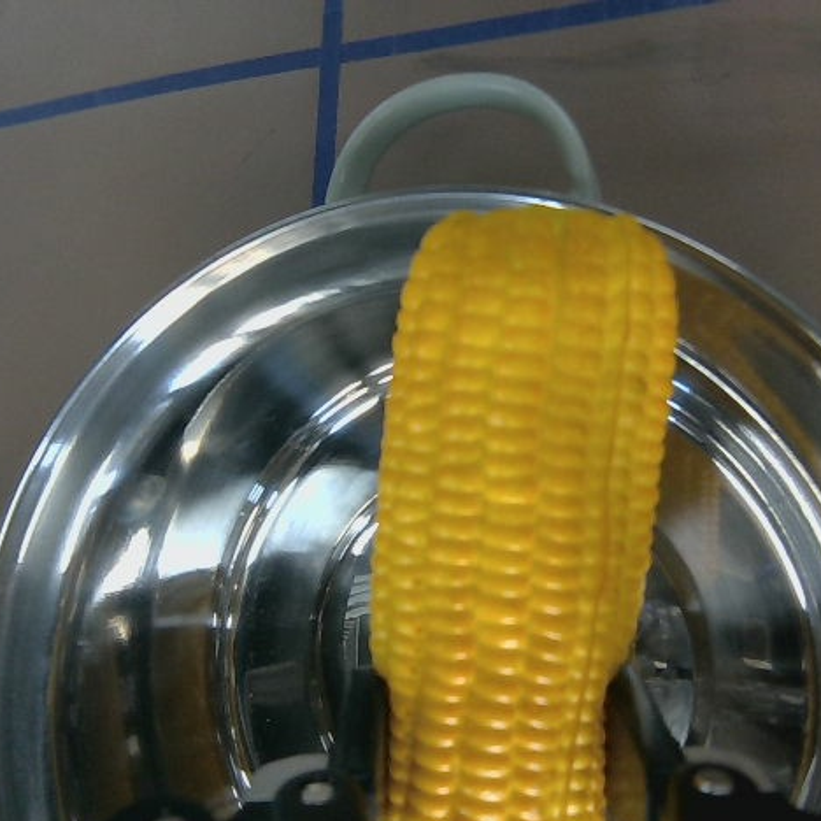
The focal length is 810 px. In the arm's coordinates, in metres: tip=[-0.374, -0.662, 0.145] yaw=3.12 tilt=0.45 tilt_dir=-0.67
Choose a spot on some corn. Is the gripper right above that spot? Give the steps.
Corn: pixel (539, 314)
Going straight down, the gripper lands at: (488, 715)
Offset right in the image ≈ 0.018 m
Offset up in the image ≈ 0.073 m
Image right, in the arm's axes = (cos(yaw), sin(yaw)) = (cos(3.12), sin(3.12)) = (-1.000, 0.022)
Image up, in the arm's axes = (-sin(yaw), cos(yaw)) = (-0.022, -1.000)
Move = offset right × image right + offset up × image up = 0.018 × (-1.000, 0.022) + 0.073 × (-0.022, -1.000) = (-0.020, -0.073) m
Target = tip + move = (-0.374, -0.662) + (-0.020, -0.073) = (-0.394, -0.735) m
Distance to move = √((-0.020)² + (-0.073)²) = 0.076 m
Lined up (within 0.02 m)? 0.076 ≥ 0.02, so no
